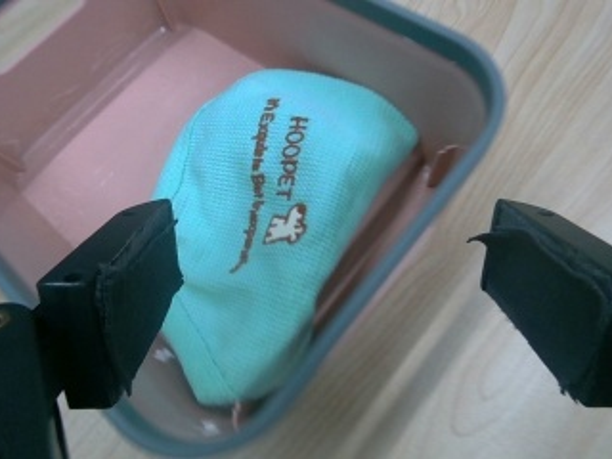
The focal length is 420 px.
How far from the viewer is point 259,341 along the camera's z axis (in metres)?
0.190

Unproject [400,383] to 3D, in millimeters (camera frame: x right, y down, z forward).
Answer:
(48, 78, 209)

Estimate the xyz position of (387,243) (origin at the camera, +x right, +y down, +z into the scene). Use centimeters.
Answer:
(4.6, 0.8, 23.6)

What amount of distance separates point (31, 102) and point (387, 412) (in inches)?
11.59

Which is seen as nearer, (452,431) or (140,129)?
(452,431)

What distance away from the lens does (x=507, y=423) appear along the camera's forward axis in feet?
0.647

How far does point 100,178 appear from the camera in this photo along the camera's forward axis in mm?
277

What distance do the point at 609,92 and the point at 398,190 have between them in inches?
5.66

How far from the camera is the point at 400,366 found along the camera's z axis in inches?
8.36

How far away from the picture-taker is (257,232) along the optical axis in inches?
8.08

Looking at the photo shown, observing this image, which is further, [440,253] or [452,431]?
[440,253]

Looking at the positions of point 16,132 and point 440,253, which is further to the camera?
point 16,132

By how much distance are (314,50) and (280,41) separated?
0.029 meters

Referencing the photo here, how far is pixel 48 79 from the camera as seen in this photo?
27.6 cm

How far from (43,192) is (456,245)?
0.269 metres

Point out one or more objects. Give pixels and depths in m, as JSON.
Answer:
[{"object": "teal cloth", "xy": [280, 230], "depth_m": 0.202}]

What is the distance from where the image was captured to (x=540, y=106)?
254 mm

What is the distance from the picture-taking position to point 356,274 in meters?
0.232
